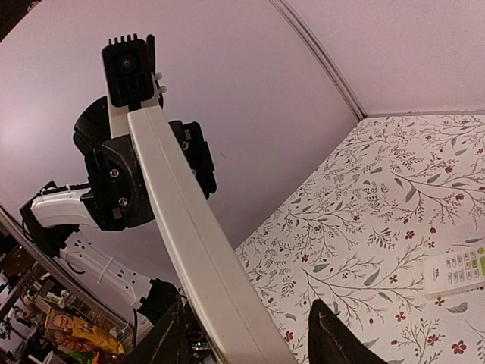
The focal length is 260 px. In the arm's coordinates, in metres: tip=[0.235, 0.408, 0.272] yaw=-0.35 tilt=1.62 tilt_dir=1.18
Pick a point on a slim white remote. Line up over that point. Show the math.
Slim white remote: pixel (457, 272)
Where the gripper would land: (246, 313)
Gap right in the picture ≈ 0.131 m
Gap up in the picture ≈ 0.101 m
Picture right, in the arm's axes = (cos(yaw), sin(yaw)) = (cos(-0.35), sin(-0.35)) = (0.939, -0.343)
Picture up, in the arm's axes = (-sin(yaw), cos(yaw)) = (0.343, 0.939)
Move = gap right × picture right + gap up × picture up = 0.131 × (0.939, -0.343) + 0.101 × (0.343, 0.939) = (0.158, 0.050) m
New position = tip + move = (0.235, 0.408) + (0.158, 0.050) = (0.393, 0.458) m
Length of the move = √(0.158² + 0.050²) = 0.166 m
Lined up to begin with (within 0.02 m)? 0.166 ≥ 0.02, so no
